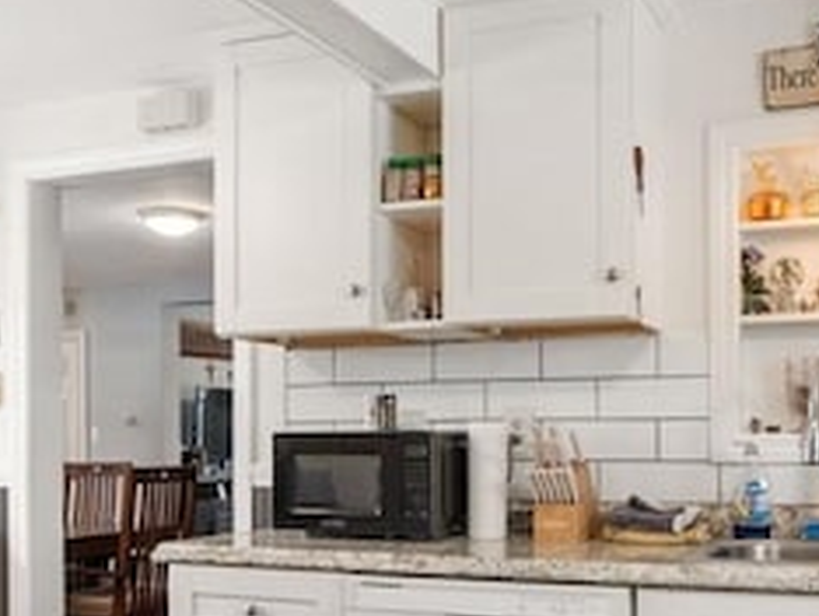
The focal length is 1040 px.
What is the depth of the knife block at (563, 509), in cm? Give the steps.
Opposite edges: (563, 461), (563, 548)
True size ≈ 21.3 cm
Size in the image = 548 - 461 = 87 px
Depth = focal length × true size / size in the image = 1040 × 21.3 / 87 = 254.6 cm
